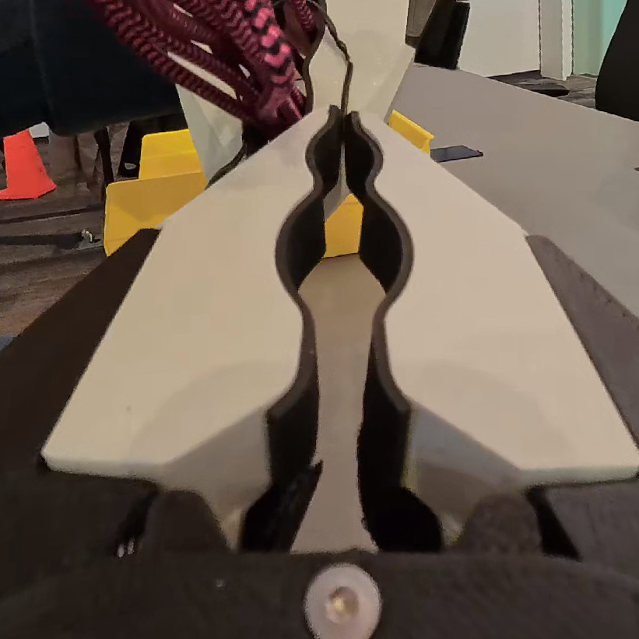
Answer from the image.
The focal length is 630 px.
Identify whichever of the point at (339, 501) and the grey table located at (604, 198) lies farther from the camera.

The grey table located at (604, 198)

Which is nearer to us in this shot, the point at (496, 612) or the point at (457, 303)?

The point at (496, 612)

how far between the grey table located at (604, 198) and the point at (535, 577)

651 millimetres

The point at (632, 511) — depth?

65 millimetres

In terms of distance from the camera, does the point at (535, 577) exceed the point at (101, 357)?

No

Checking: how far is the point at (32, 454) from my camera right now?

71 millimetres

How far is the point at (457, 303) to the point at (101, 357)?

45 millimetres

